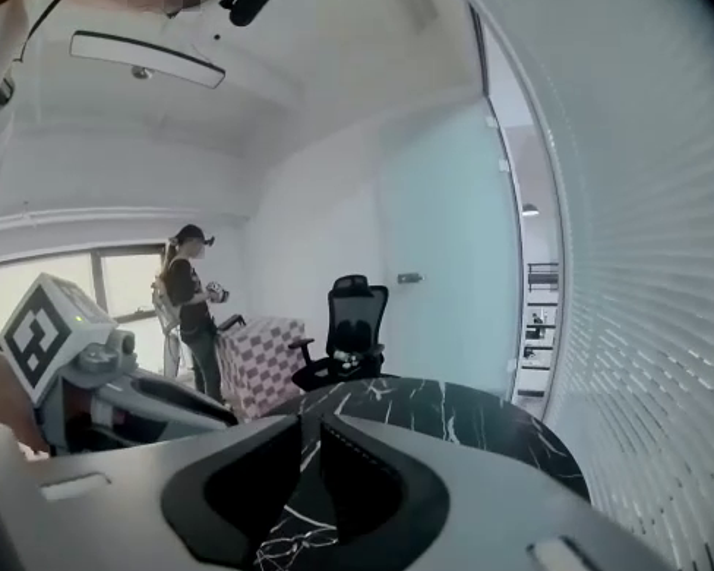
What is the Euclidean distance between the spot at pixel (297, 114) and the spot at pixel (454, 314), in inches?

roughly 105.6 inches

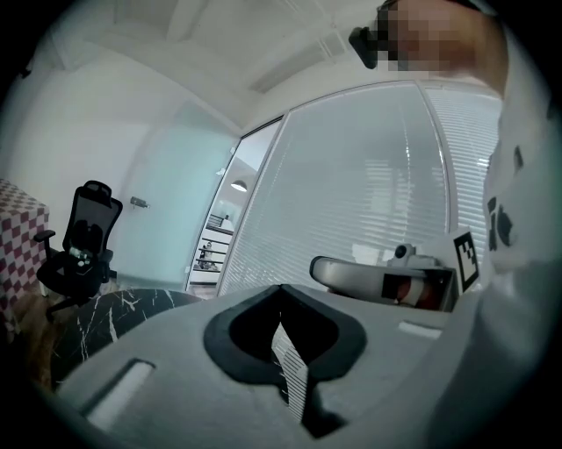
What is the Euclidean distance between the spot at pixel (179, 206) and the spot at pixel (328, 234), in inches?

roughly 67.4 inches

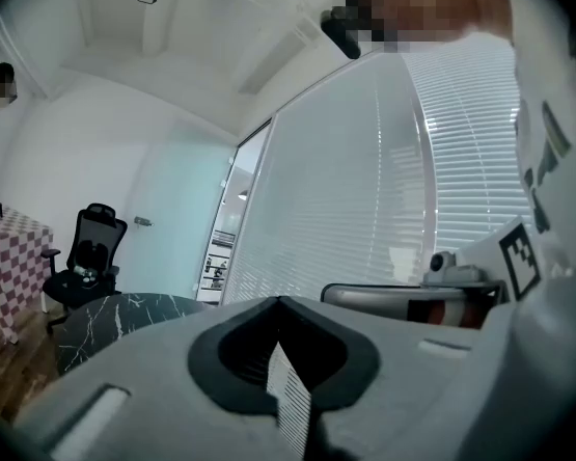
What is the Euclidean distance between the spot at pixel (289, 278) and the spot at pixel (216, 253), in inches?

roughly 77.2 inches

